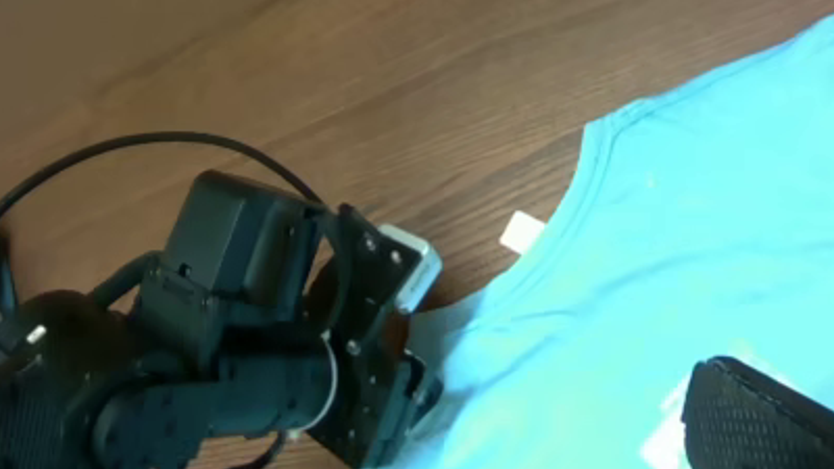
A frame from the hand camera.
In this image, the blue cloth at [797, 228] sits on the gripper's right.
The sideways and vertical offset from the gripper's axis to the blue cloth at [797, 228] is 253 mm to the right and 142 mm down.
